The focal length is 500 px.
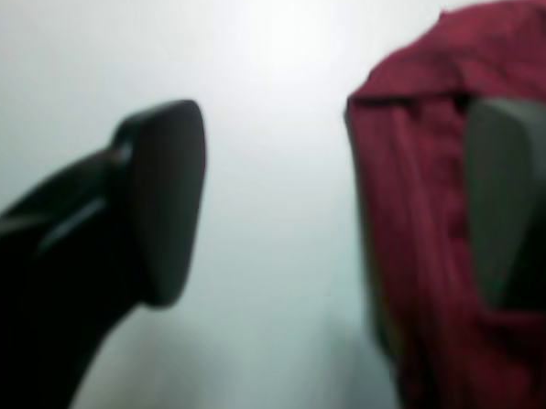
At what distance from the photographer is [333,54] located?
0.690ft

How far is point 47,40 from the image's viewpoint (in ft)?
0.692

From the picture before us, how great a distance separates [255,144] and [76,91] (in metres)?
0.074

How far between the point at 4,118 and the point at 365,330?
165 millimetres

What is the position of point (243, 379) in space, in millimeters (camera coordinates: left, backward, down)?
(10, -198, 66)

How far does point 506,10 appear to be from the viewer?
21.0 cm

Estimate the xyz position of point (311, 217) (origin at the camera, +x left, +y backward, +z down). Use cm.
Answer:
(-1.7, -20.4, 0.5)

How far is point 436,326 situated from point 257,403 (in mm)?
74

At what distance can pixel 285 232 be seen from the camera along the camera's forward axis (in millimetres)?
204

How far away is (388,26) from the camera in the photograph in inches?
8.33

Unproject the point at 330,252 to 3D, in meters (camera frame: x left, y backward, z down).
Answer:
(-0.024, -0.203, 0.019)

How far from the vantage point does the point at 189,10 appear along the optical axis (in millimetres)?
212

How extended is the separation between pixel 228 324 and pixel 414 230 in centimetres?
8.1

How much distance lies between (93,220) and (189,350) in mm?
135

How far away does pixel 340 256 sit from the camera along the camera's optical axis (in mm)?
203

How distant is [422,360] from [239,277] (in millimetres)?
78

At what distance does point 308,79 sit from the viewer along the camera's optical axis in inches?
8.24

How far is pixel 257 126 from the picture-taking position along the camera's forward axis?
0.207 metres
